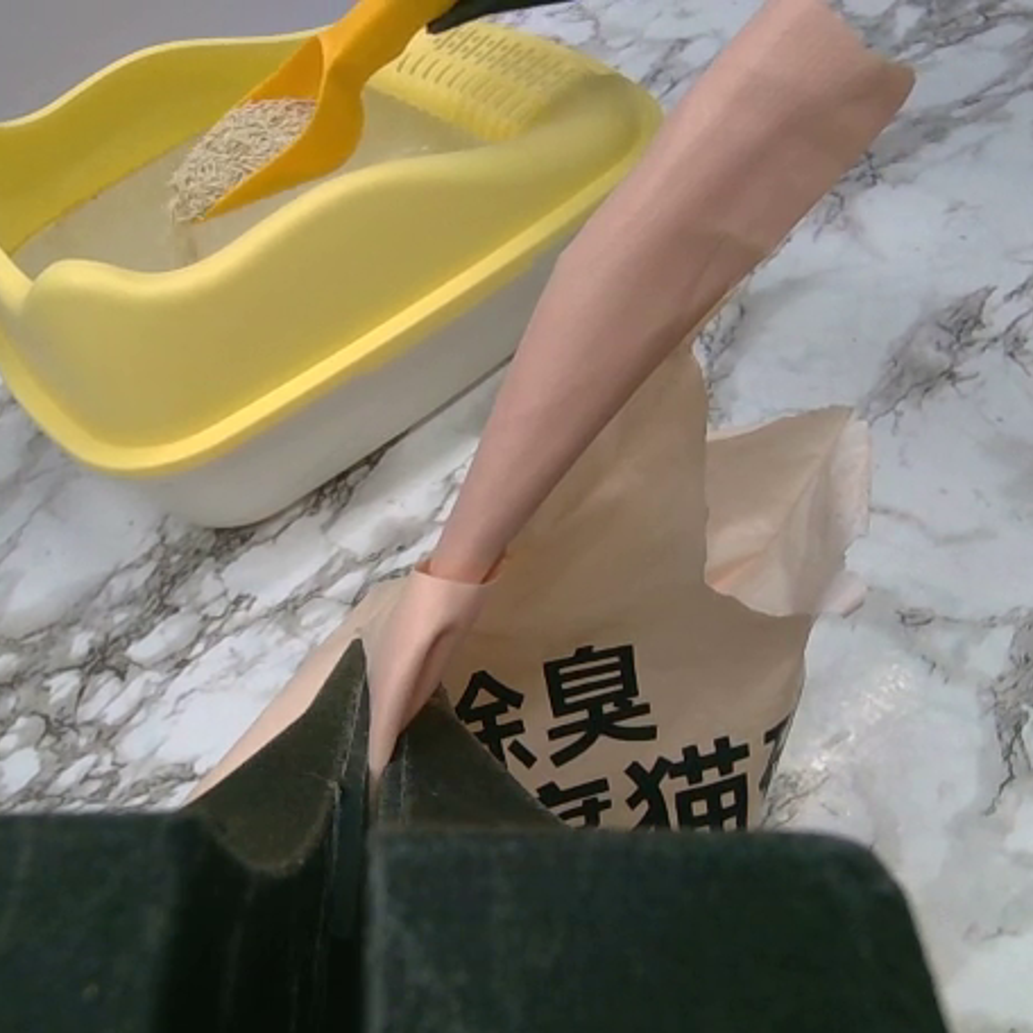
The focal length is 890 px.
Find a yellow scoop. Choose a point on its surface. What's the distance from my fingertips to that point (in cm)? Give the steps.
Where the fingertips would meet: at (391, 666), depth ≈ 14.9 cm
Yellow scoop: at (336, 62), depth ≈ 40.5 cm
Ahead = object depth - fingertip depth = 40.5 - 14.9 = 25.6 cm
Right of the fingertips ≈ -3.7 cm
Down from the fingertips ≈ -24.5 cm
Straight-line distance = √(ahead² + right² + down²) = √(25.6² + (-3.7)² + (-24.5)²) = 35.6 cm
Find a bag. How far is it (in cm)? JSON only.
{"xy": [612, 628], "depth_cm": 15.9}
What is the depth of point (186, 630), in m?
0.444
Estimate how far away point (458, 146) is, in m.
0.536
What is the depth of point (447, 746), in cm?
9.9
